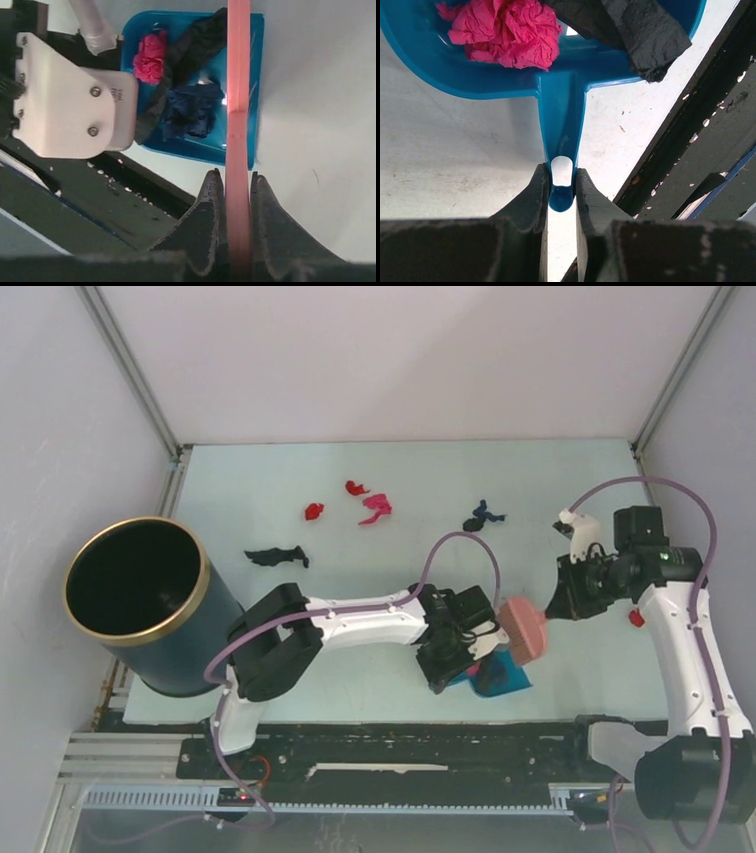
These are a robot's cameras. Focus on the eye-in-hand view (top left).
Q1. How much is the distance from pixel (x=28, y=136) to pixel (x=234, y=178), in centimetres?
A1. ~13.9cm

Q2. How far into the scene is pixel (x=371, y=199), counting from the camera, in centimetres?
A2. ~28.7cm

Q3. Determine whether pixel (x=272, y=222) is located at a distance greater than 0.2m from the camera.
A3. no

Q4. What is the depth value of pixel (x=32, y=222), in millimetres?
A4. ~451mm

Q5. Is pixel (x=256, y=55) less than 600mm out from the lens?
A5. yes

